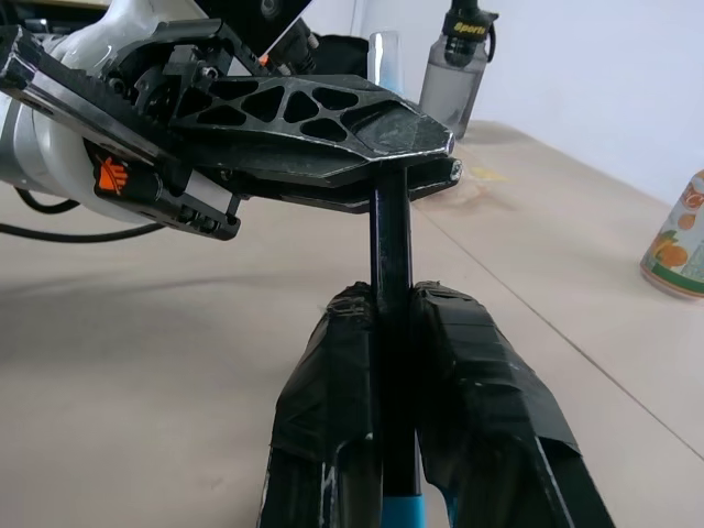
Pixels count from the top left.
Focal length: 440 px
Point [491, 186] sits deeper in the scene than point [683, 431], by 258 millimeters.
Behind point [282, 102], at a greater camera distance, sits point [482, 185], by 383 millimeters.
The depth of point [220, 220] is 127 millimeters.
Looking through the camera, point [485, 171] is about 525 millimeters away.
